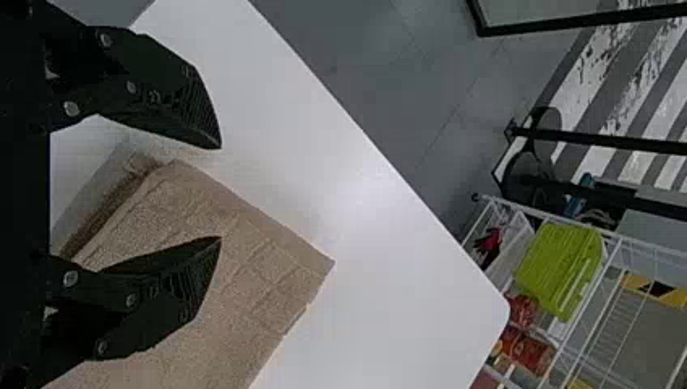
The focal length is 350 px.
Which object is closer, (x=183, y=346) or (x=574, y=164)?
(x=183, y=346)

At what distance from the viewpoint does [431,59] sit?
1423mm

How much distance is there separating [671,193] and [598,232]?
101.1cm

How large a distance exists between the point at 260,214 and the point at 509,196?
195.0 cm

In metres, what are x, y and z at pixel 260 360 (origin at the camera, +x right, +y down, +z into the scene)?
(-0.063, 0.127, 0.264)

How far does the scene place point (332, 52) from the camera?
1171 millimetres

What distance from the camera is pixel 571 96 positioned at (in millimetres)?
2140

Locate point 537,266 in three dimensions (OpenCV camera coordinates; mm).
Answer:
(782, 298, 1410)

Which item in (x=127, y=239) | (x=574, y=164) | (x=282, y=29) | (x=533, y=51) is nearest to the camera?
(x=127, y=239)

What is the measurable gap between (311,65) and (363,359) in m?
0.982

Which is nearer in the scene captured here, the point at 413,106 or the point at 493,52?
the point at 413,106

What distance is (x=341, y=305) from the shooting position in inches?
12.97

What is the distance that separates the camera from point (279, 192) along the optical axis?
263 millimetres

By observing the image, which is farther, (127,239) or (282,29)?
(282,29)

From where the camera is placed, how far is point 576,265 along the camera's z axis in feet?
4.389

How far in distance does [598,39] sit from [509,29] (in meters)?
1.229

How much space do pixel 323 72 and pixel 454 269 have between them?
919mm

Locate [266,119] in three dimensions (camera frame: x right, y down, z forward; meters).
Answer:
(-0.054, -0.051, 0.243)

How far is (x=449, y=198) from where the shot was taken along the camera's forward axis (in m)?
1.705

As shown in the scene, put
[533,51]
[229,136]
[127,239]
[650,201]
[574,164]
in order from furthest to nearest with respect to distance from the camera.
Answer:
[574,164] > [533,51] > [650,201] > [229,136] > [127,239]

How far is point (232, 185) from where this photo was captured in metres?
0.241

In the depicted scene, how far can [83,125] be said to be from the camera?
0.612ft

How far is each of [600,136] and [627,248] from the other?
571 millimetres
